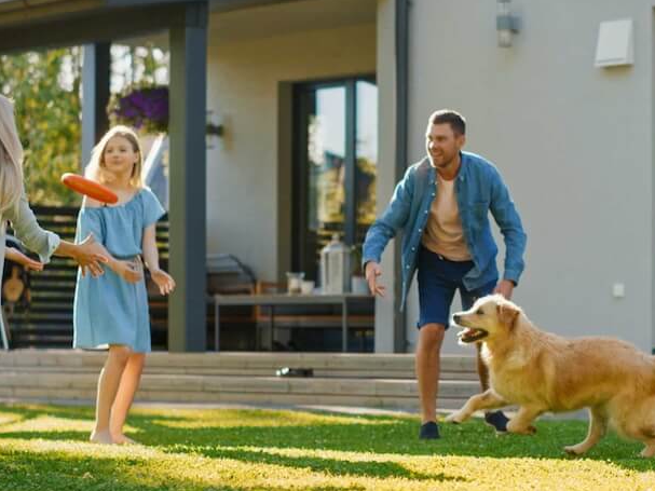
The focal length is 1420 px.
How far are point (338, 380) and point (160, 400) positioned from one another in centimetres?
176

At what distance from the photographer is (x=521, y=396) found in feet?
21.3

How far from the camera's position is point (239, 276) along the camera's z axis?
15387mm

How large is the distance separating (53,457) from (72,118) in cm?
2549

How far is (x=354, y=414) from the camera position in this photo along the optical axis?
32.2 ft

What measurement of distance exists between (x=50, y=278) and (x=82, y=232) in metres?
8.47

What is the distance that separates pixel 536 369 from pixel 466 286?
126 cm

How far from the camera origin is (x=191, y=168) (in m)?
12.4

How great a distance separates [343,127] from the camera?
50.2 ft

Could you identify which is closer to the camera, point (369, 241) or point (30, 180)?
point (369, 241)

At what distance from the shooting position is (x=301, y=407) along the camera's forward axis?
10.8m

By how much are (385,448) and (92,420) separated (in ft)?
10.8

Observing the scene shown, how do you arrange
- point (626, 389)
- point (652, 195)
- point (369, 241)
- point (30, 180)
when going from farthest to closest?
point (30, 180) > point (652, 195) > point (369, 241) > point (626, 389)

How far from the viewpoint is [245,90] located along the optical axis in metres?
15.9

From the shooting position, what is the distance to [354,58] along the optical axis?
49.4 feet

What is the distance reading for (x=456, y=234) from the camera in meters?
7.65

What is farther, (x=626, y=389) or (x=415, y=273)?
(x=415, y=273)

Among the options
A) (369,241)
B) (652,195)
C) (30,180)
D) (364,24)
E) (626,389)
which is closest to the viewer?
(626,389)

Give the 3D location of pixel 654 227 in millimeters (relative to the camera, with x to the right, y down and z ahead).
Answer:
(2707, -154, 11690)

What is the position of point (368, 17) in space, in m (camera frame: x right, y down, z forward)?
(0.41, -2.27, 14.30)

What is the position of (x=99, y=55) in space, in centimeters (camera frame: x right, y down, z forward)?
(-247, -206, 1570)

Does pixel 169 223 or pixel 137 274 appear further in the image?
pixel 169 223

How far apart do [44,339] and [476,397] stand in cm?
918
